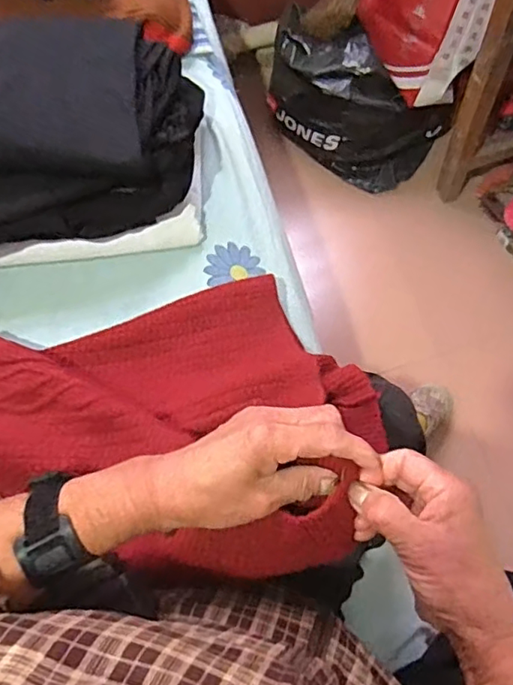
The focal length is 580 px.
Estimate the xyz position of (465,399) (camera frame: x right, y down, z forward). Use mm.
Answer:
(412, 112, 1108)

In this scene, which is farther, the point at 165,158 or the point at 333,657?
the point at 165,158

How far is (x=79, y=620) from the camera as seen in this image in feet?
0.974

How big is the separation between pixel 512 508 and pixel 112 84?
3.163 ft

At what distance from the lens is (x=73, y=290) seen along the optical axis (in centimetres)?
70.5

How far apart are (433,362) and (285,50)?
74.2 centimetres

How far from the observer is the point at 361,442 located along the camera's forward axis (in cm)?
37.2

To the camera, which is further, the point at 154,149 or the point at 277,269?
the point at 277,269

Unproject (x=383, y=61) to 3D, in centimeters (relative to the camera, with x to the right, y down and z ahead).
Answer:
(25.3, -55.7, 110.3)

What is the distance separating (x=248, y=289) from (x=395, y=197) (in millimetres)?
794

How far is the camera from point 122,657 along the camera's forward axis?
271 mm

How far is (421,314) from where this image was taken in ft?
3.879

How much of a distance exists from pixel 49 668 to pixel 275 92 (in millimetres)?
1286

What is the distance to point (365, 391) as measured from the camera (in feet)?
1.866

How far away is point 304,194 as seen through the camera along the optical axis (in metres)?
1.366

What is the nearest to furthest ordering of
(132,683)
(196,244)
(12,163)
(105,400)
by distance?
(132,683), (105,400), (12,163), (196,244)

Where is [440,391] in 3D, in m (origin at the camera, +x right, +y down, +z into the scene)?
(0.357, 0.094, 1.091)

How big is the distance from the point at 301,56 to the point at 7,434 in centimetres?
104.0

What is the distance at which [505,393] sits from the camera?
3.634ft

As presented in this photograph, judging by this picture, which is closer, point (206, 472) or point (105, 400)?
point (206, 472)

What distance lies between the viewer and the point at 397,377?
3.800 feet

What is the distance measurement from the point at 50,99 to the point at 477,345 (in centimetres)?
87.0

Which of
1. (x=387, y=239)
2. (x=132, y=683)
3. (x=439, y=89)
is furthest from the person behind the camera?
(x=387, y=239)
